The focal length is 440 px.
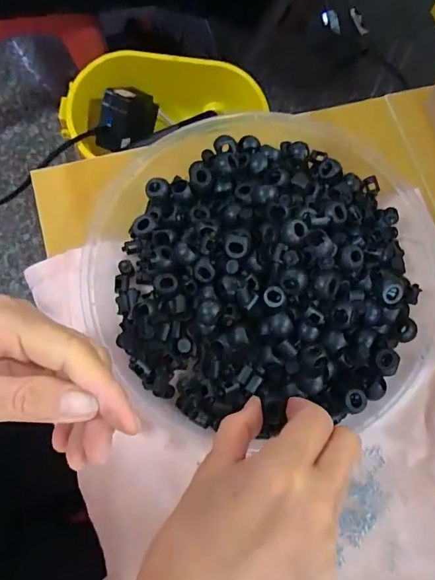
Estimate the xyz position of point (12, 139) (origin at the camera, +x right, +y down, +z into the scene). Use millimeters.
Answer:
(-414, -308, 950)

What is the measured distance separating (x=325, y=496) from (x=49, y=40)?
3.477ft

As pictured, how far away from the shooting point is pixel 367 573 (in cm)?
26.1

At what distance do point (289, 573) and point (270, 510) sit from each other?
30 mm

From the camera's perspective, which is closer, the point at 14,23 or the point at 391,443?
the point at 391,443

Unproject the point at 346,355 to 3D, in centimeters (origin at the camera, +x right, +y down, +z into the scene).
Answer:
(8.4, 4.2, 27.4)

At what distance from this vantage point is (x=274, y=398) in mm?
268

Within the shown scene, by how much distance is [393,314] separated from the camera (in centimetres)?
27.7

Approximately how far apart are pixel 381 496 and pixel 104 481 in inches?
7.03

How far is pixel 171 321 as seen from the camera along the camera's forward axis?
30.1cm

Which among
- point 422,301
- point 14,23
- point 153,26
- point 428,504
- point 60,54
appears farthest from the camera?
point 60,54

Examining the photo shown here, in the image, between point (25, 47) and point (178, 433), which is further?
point (25, 47)

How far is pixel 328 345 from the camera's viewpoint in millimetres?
269

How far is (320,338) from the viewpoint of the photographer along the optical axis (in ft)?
0.889

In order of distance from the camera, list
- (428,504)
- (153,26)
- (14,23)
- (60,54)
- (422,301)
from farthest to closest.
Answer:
(60,54), (153,26), (14,23), (422,301), (428,504)

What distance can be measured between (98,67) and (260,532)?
552mm

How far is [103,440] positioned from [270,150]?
223 millimetres

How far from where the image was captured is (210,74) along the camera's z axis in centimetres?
57.2

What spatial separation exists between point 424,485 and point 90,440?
8.43 inches

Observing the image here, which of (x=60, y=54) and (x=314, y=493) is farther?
(x=60, y=54)

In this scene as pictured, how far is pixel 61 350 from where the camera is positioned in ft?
0.686

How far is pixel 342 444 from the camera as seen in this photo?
215 mm

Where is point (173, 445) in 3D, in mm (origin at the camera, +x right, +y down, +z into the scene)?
(-27, 102, 287)
